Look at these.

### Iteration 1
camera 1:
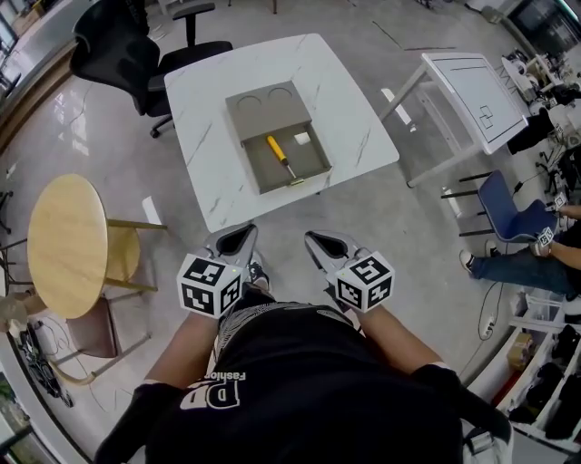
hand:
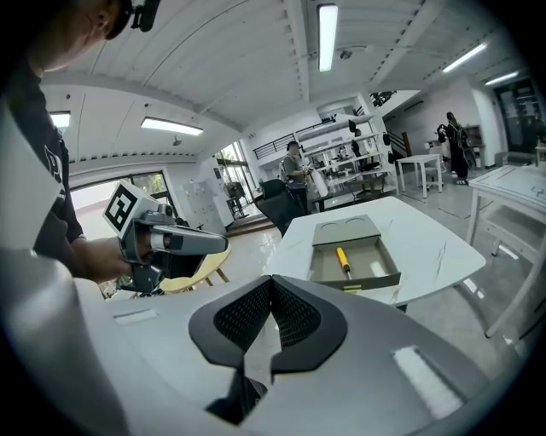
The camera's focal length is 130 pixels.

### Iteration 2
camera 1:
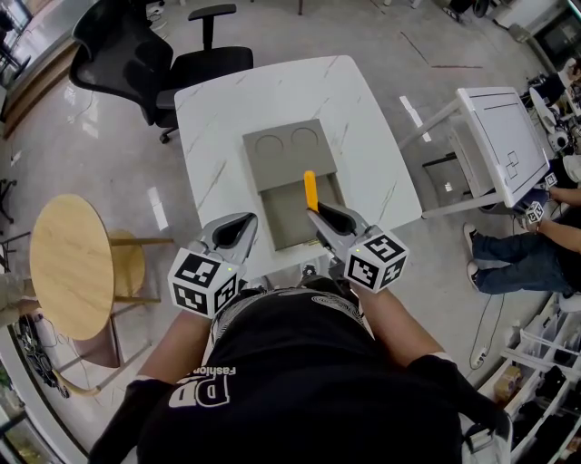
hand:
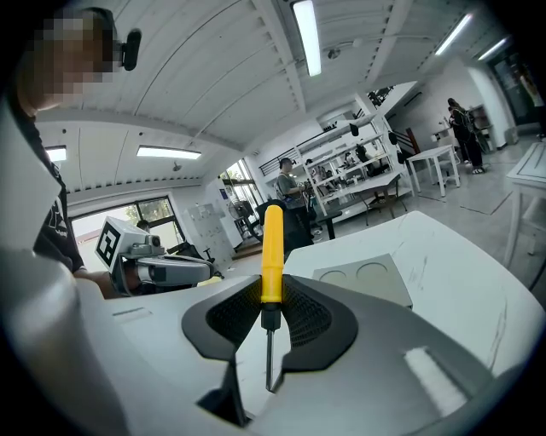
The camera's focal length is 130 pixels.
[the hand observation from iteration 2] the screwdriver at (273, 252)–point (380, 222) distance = 2.46 m
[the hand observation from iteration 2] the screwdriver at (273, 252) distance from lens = 0.11 m
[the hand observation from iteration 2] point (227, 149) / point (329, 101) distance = 2.82 m
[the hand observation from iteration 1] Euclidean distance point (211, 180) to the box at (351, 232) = 4.90 m
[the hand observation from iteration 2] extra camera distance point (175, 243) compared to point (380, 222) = 1.25 m
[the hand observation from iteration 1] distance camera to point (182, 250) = 0.15 m
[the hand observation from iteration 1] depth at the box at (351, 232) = 0.43 m
